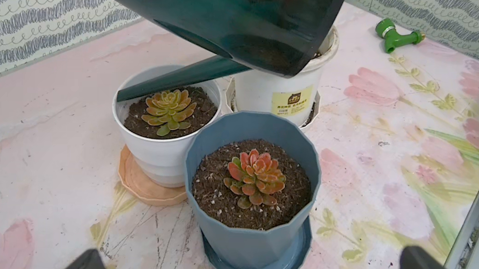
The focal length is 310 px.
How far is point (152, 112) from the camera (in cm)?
37.5
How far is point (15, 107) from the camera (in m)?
0.525
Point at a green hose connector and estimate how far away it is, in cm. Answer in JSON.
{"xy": [385, 30], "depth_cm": 70.6}
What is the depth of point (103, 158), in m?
0.458
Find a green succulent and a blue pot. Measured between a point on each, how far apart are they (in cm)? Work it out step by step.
Green succulent: at (171, 107), depth ≈ 37.0 cm
Blue pot: at (250, 249), depth ≈ 28.3 cm
Gap in the image plane ≈ 15.1 cm
Depth gap = 37.0 − 28.3 = 8.7 cm
Distance = √(gap in the image plane² + depth gap²) = √(15.1² + 8.7²) = 17.4 cm
